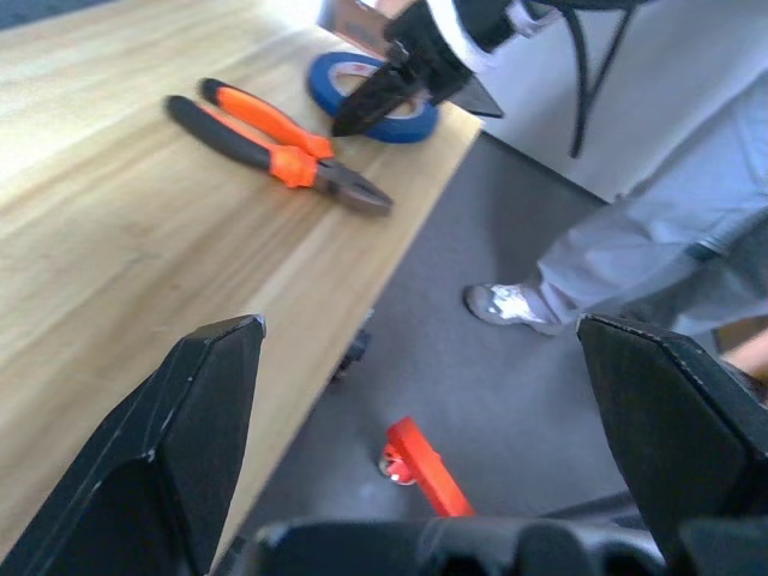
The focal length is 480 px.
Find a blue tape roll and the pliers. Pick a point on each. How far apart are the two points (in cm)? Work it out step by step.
Blue tape roll: at (396, 129), depth ≈ 36.5 cm
Pliers: at (303, 161), depth ≈ 29.1 cm
Difference in the image plane ≈ 7.5 cm
Depth difference = 36.5 − 29.1 = 7.4 cm
Total distance = √(difference in the image plane² + depth difference²) = √(7.5² + 7.4²) = 10.5 cm
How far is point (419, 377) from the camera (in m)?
0.96
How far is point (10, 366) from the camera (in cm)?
18.1
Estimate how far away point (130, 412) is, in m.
0.07
